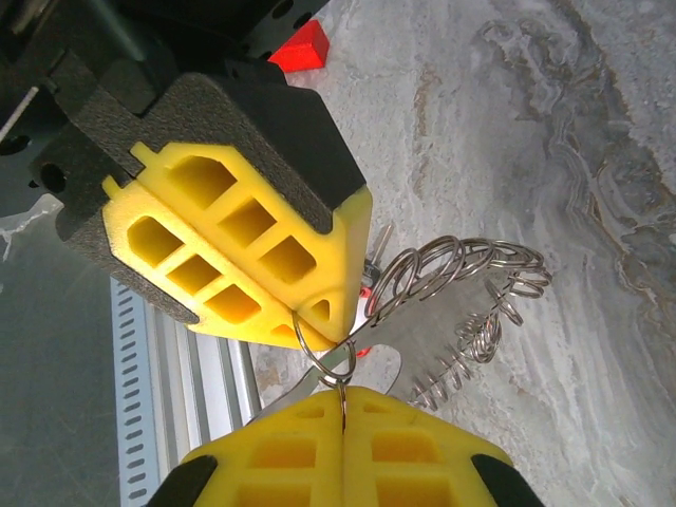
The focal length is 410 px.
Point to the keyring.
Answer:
[301, 339]

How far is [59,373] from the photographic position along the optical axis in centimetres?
39.0

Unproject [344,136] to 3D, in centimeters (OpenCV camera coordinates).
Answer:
(0.5, -10.0, 35.2)

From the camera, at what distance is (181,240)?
87 millimetres

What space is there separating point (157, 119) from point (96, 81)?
0.039ft

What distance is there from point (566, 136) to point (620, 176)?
0.044 m

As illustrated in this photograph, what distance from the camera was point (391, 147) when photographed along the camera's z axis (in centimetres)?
33.1

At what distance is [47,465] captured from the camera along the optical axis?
1.176ft

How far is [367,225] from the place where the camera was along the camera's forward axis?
0.338ft

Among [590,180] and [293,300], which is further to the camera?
[590,180]

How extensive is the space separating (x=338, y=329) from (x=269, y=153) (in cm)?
4.9

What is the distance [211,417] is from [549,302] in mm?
254

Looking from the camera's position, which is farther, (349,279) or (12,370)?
(12,370)

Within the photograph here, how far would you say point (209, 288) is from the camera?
0.098m

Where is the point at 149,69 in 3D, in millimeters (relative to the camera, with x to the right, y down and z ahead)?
(-32, -32, 70)

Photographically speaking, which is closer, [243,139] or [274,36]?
[243,139]

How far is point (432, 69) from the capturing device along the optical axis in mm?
341

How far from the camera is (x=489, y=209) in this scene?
0.932 feet
